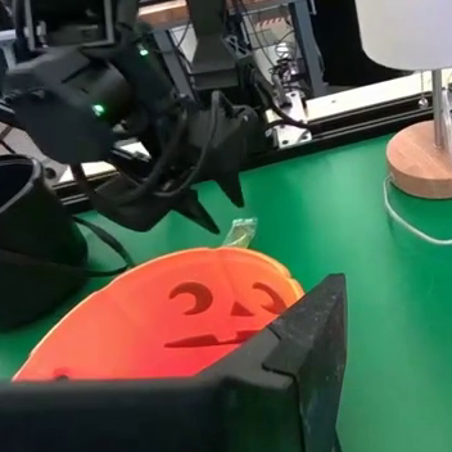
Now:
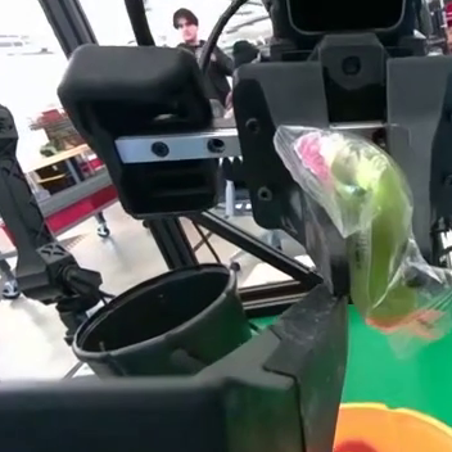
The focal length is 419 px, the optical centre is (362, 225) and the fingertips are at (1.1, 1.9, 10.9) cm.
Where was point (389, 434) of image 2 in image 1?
[214, 270]
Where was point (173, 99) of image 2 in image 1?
out of view
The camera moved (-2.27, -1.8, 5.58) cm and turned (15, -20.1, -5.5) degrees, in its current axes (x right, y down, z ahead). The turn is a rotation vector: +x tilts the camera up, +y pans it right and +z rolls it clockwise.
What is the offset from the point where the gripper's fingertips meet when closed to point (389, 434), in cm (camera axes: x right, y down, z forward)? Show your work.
In image 1: (214, 270)
Lens distortion: small
Corrected for the turn = (214, 270) rotated by (-15, 20.1, 5.5) degrees = (354, 374)
Parallax in y = 374 − 434 = -60 px
Pixels from centre = 374 − 225 = 149 px
Depth = (focal length × move down − pixels from centre × move ahead) ÷ parallax = (419 × (-1.8) − 149 × 5.58) ÷ (-60) = (-754.2 − 831.42) ÷ (-60) = -1585.62 ÷ (-60) = 26.4 cm
Right of the camera = (x − centre x) × depth ÷ focal length = (389 − 362) × 26.4 ÷ 419 = 1.7 cm
Down from the camera = (y − centre y) × depth ÷ focal length = (434 − 225) × 26.4 ÷ 419 = 13.2 cm
Offset = (right, down, depth) − fingertips = (1.7, 13.2, 26.4) − (1.1, 1.9, 10.9) = (0.6, 11.3, 15.5) cm
Would closing now pinch that exact spot? no
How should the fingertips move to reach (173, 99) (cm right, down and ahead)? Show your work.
In image 1: out of view, so can't triangulate
Depth by eye ≈ 14.4 cm
Right of the camera = (x − centre x) × depth ÷ focal length = (173 − 362) × 14.4 ÷ 419 = -6.5 cm
Down from the camera = (y − centre y) × depth ÷ focal length = (99 − 225) × 14.4 ÷ 419 = -4.3 cm
Offset = (right, down, depth) − fingertips = (-6.5, -4.3, 14.4) − (1.1, 1.9, 10.9) = (-7.6, -6.2, 3.5) cm
Would closing now pinch that exact spot? no
